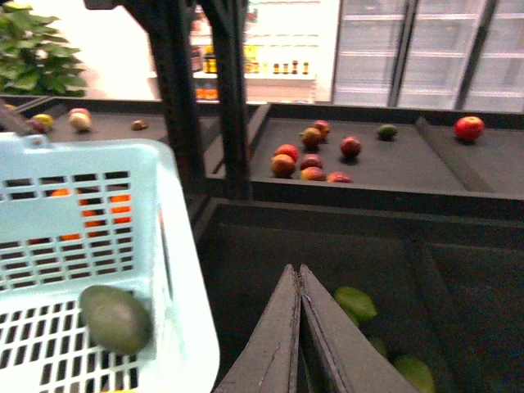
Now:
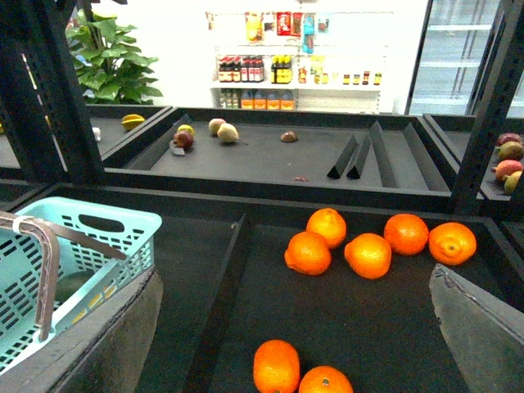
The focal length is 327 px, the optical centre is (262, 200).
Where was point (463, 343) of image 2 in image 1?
on the gripper
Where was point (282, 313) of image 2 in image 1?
hidden
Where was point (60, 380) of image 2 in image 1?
on the gripper
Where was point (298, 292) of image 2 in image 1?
hidden
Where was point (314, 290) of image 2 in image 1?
hidden
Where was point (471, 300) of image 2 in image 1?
on the gripper
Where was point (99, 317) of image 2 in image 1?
on the gripper
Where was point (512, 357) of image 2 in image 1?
on the gripper
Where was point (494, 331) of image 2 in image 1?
on the gripper
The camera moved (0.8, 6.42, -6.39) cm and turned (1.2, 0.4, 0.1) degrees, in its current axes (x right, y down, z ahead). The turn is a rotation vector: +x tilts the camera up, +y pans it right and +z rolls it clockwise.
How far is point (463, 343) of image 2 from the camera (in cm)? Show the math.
Match in image 1: it moves with the camera, so can't triangulate
Depth ≈ 8.5 cm
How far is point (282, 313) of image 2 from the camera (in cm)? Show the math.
Match in image 1: hidden, so can't triangulate
Depth ≈ 62.0 cm
